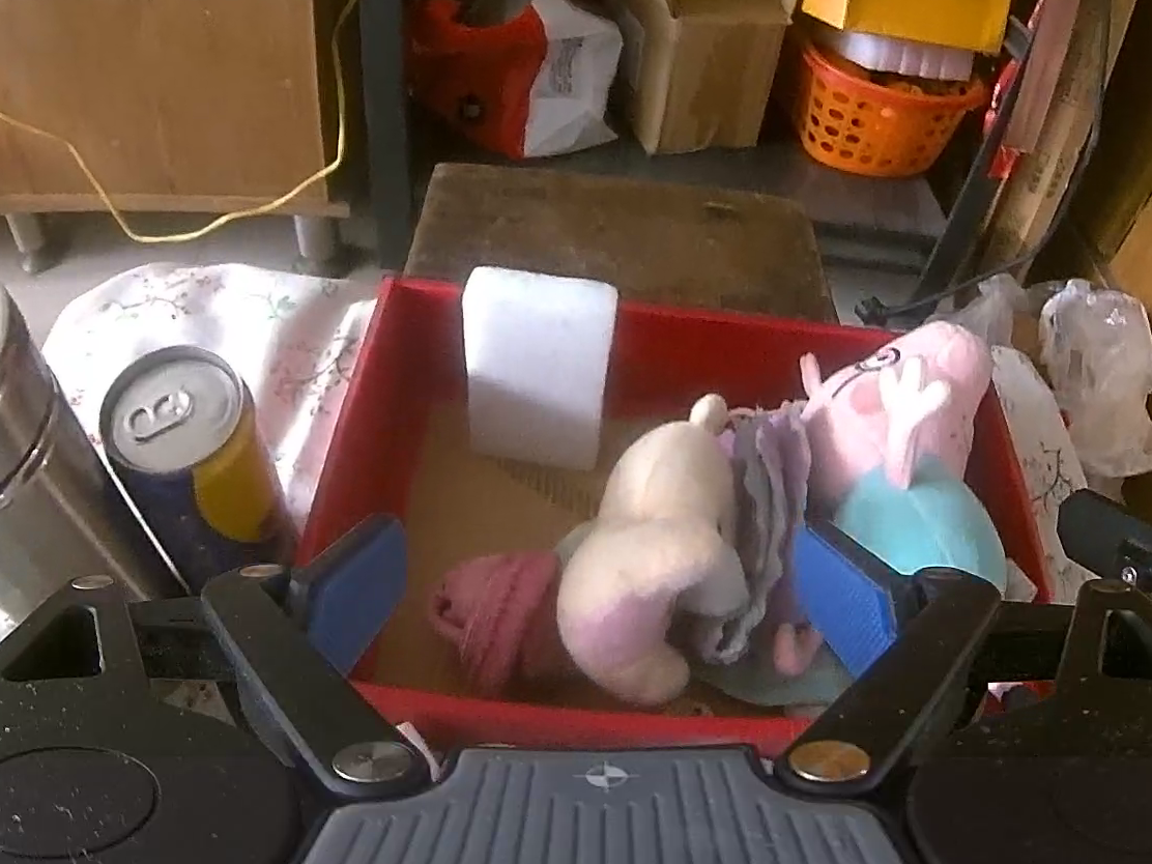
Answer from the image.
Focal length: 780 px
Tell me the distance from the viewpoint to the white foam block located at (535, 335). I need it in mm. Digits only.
305
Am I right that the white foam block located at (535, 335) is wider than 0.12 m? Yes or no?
No.
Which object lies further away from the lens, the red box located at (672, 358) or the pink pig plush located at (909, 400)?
red box
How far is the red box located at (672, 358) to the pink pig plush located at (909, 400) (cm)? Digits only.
12.7
